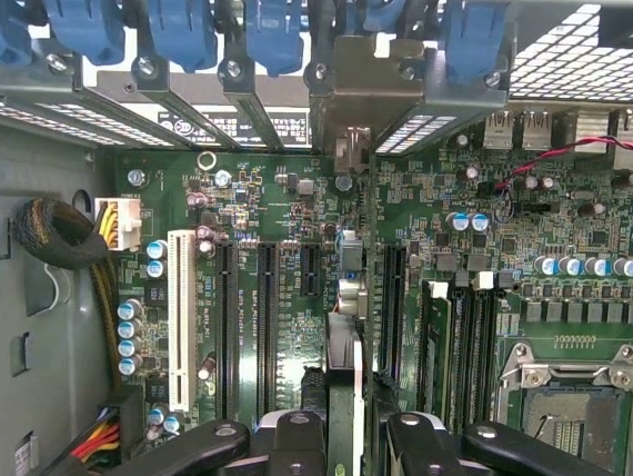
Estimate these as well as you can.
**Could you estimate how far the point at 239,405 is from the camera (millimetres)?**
About 218 millimetres.

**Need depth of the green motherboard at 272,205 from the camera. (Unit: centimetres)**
About 21.4 centimetres.

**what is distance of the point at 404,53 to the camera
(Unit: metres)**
About 0.101 metres.

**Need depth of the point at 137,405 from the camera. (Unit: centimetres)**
About 20.9 centimetres.

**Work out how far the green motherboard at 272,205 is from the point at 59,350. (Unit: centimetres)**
About 11.1 centimetres.

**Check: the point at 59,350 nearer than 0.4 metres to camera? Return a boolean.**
True

